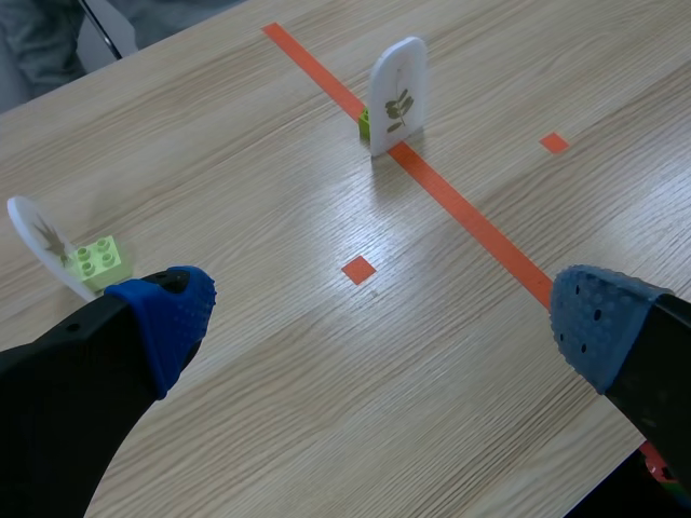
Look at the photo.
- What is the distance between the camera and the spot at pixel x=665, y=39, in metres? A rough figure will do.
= 0.42
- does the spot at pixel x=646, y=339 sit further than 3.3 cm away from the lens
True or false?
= true
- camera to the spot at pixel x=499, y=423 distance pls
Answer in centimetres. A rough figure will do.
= 28
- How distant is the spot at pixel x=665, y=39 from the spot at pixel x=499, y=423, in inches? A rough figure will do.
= 16
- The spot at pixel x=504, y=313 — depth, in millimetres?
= 311
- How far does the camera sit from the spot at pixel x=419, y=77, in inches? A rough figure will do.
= 13
